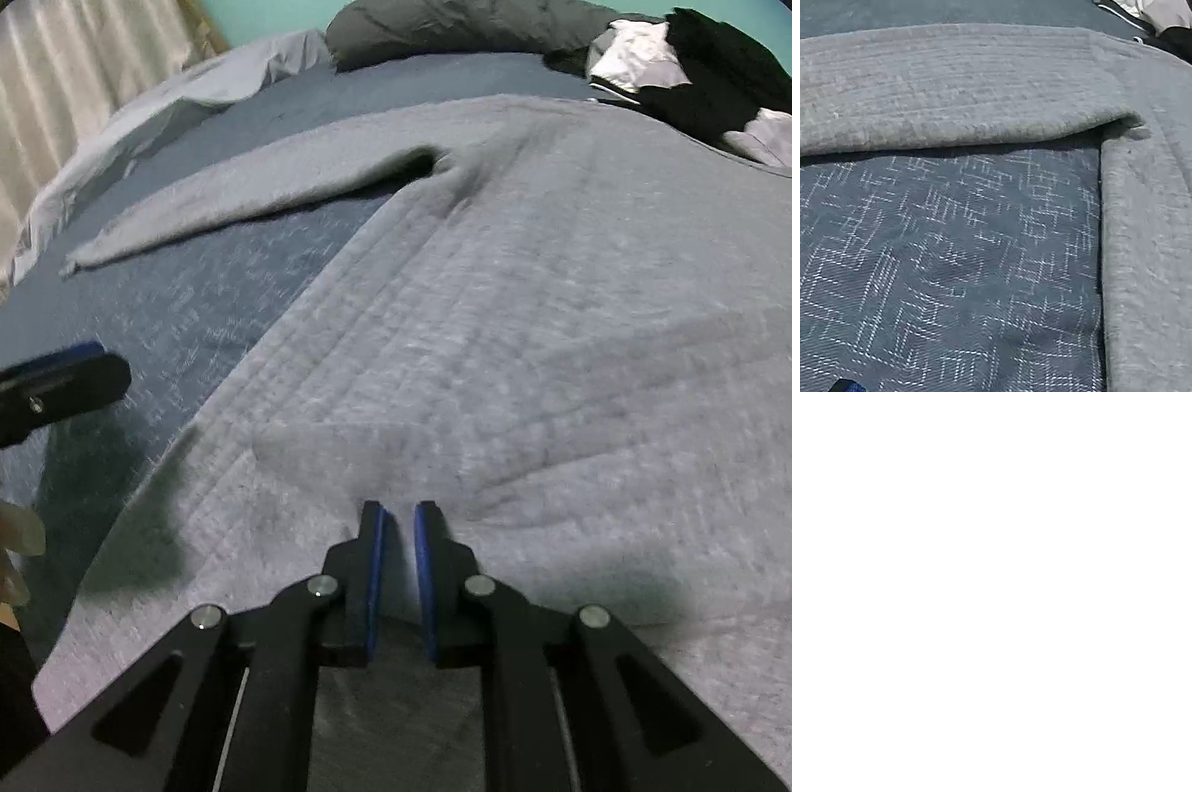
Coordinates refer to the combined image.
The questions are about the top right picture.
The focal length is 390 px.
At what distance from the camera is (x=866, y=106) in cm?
22.8

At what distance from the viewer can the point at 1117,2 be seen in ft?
1.900

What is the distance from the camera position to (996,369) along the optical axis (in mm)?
148

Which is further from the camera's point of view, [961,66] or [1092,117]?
[961,66]

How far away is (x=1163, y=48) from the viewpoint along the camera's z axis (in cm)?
45.8

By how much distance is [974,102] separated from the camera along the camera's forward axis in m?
0.257

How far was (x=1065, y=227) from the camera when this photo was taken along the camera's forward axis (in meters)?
0.214

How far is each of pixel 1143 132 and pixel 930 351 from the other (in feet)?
0.660

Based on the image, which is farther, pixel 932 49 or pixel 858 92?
pixel 932 49

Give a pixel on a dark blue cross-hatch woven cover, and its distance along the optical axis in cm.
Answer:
(835,292), 15.2 cm

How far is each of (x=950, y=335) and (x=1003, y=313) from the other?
0.089 ft

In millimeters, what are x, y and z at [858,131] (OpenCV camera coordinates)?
(-77, -38, 207)

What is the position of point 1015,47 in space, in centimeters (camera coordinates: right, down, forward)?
(1.6, -13.6, 34.0)

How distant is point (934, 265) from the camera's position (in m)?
0.176

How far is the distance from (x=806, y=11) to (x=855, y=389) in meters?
0.401

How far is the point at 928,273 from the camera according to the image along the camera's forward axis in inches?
6.79

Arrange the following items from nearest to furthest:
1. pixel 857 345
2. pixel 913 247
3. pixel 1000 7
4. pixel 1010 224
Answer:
pixel 857 345
pixel 913 247
pixel 1010 224
pixel 1000 7

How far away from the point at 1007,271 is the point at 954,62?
0.181 metres
